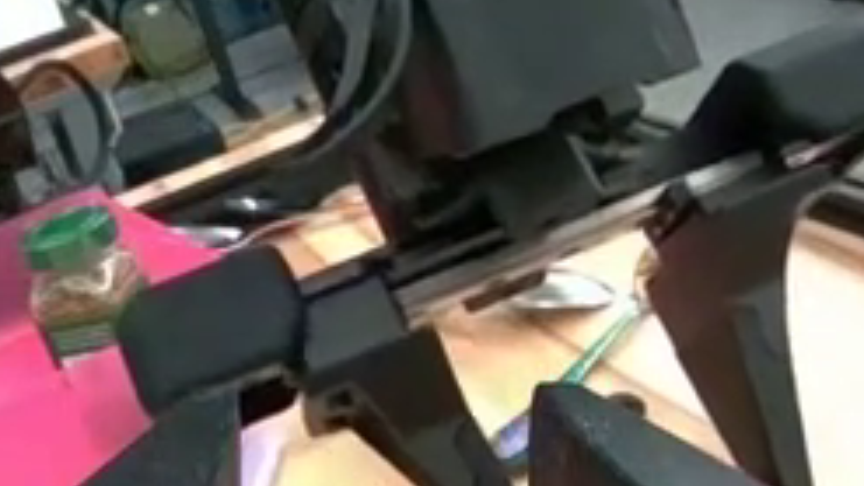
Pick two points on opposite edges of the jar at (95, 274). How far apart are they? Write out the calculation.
Real span ≈ 5.1 cm
Endpoints: (32, 306), (132, 256)
Span in pixels = √((132 − 32)² + (306 − 256)²) = 112 px
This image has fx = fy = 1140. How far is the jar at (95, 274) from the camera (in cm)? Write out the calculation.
Distance from the camera = focal length × real span / span in pixels = 1140 × 5.1 / 112 = 51.9 cm
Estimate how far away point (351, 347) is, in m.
0.231
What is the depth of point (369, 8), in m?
0.244
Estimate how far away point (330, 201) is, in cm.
75.0
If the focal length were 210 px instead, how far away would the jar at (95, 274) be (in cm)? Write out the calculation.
Distance from the camera = focal length × real span / span in pixels = 210 × 5.1 / 112 = 9.6 cm
